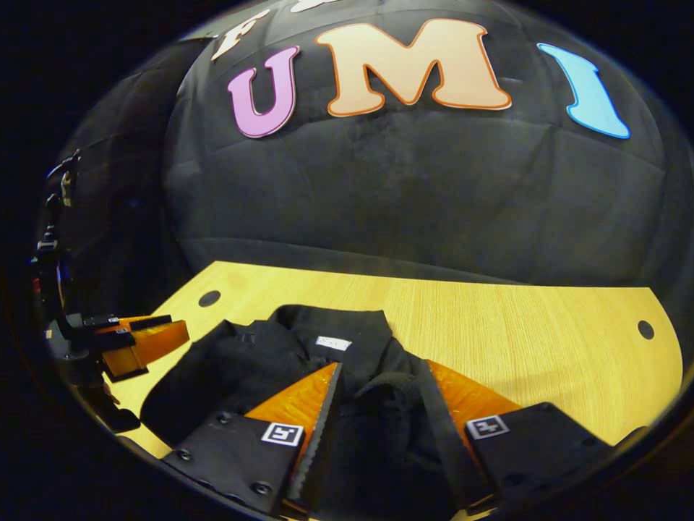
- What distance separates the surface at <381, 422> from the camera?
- Close to 15.7 centimeters.
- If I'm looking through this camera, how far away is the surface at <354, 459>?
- That's 12.6 centimeters.
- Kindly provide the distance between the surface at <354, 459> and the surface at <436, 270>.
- It comes to 42.4 centimeters.
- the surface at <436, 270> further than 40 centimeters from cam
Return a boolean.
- True
